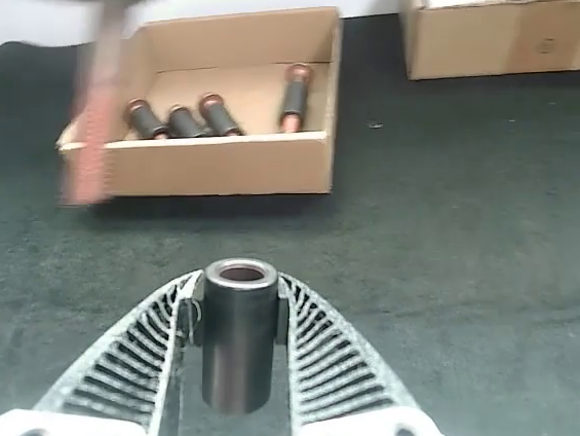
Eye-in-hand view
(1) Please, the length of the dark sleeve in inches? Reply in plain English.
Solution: A ruler laid along the dark sleeve would read about 1.6 inches.
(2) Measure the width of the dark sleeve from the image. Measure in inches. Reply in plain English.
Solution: The real width of the dark sleeve is roughly 0.8 inches.
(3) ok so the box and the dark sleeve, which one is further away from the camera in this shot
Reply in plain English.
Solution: Given the box and the dark sleeve, the farther one from the lens is the box.
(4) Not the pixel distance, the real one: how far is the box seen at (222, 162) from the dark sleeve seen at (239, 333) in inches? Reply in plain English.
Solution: In the real scene, the box and the dark sleeve are separated by 6.2 inches, point to point.
